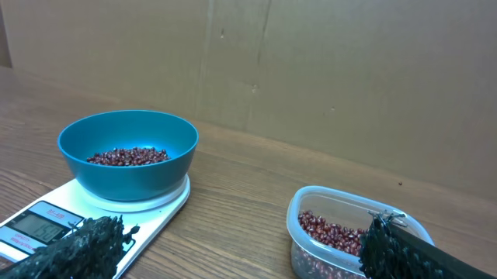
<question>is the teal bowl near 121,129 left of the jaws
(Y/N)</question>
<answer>Y</answer>
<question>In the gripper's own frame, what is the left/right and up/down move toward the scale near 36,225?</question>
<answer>Left by 23.5 centimetres and down by 13.4 centimetres</answer>
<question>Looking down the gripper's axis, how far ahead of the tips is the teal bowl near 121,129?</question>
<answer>29.2 centimetres</answer>
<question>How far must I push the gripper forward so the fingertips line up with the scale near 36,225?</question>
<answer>14.0 centimetres</answer>
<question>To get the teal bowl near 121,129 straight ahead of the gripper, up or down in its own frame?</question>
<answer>Down</answer>
